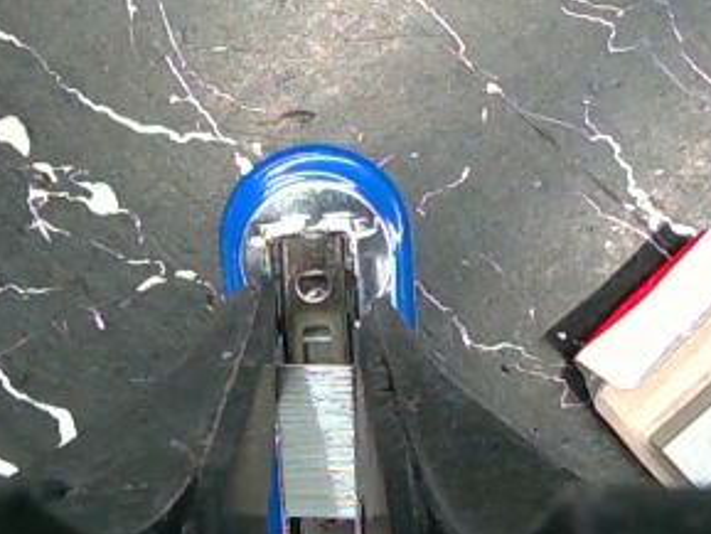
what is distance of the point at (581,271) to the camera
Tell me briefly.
The camera is 19.3 centimetres from the point at (581,271).
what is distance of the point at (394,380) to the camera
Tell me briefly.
The camera is 10.7 centimetres from the point at (394,380).
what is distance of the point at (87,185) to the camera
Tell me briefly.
The camera is 18.9 centimetres from the point at (87,185).
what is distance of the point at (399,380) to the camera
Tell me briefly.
The camera is 10.7 centimetres from the point at (399,380).
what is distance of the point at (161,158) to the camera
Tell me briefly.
The camera is 18.9 centimetres from the point at (161,158).
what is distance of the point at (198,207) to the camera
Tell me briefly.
The camera is 19.0 centimetres from the point at (198,207).
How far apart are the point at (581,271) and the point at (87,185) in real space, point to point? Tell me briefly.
Roughly 9.9 centimetres in a straight line.
